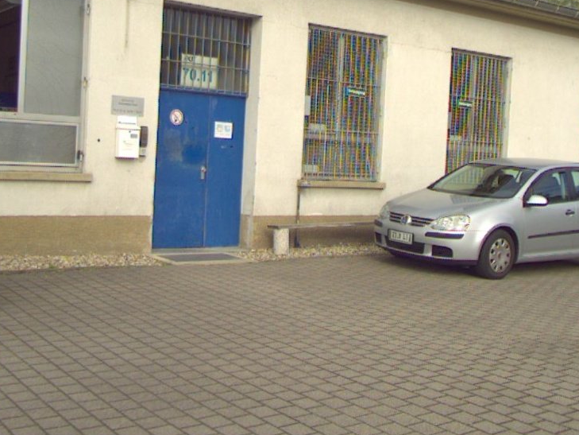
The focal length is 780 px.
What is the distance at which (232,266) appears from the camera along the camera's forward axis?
9.18 m

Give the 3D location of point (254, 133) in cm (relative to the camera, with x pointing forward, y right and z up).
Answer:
(1115, -52, 117)

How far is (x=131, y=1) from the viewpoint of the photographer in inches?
381

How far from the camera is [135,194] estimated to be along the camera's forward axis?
1002 cm

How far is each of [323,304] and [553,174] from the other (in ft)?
16.8

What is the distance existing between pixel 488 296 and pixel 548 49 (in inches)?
326

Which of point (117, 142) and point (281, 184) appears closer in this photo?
point (117, 142)

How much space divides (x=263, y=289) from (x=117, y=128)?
10.1 ft

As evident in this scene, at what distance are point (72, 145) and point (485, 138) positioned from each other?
26.2 ft

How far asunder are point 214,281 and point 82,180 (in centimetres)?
244

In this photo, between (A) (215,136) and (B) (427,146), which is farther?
(B) (427,146)

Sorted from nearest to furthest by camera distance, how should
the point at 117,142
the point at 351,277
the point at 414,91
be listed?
the point at 351,277 < the point at 117,142 < the point at 414,91

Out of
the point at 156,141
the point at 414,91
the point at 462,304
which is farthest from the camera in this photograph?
the point at 414,91

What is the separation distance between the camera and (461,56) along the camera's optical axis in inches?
543

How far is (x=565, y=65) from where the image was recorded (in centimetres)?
1561

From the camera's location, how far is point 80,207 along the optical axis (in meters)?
9.55

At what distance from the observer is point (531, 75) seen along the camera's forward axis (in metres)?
15.0

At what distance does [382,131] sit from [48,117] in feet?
18.3

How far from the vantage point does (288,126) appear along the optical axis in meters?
11.5

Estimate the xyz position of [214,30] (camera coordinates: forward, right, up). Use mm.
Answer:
(10823, -1071, 2521)

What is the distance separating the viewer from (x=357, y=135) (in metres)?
12.4

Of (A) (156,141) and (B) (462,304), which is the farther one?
(A) (156,141)

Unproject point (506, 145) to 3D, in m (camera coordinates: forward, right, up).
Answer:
(14.69, 3.92, 1.29)
